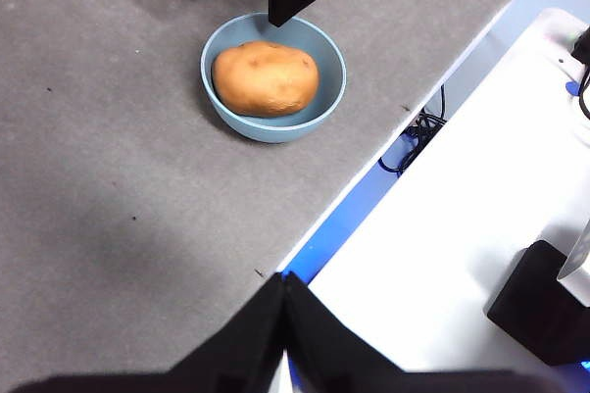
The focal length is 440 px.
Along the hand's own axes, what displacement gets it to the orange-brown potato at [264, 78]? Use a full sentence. Expressed in the hand's own frame, the displacement to the orange-brown potato at [264, 78] is 17 mm to the left, 33 mm up and 277 mm forward.
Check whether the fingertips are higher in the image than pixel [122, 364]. Yes.
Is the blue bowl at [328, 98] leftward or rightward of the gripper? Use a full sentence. Measured against the claw, the blue bowl at [328, 98] lies right.
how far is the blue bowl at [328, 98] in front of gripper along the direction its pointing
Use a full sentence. To be level with the blue bowl at [328, 98], the gripper must still advance 281 mm.
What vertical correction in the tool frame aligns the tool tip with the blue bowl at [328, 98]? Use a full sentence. In the eye-in-hand camera, the up/down gap between the gripper's aim and the blue bowl at [328, 98] is 17 mm up.
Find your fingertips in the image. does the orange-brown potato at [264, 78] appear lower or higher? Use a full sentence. The orange-brown potato at [264, 78] is higher in the image.
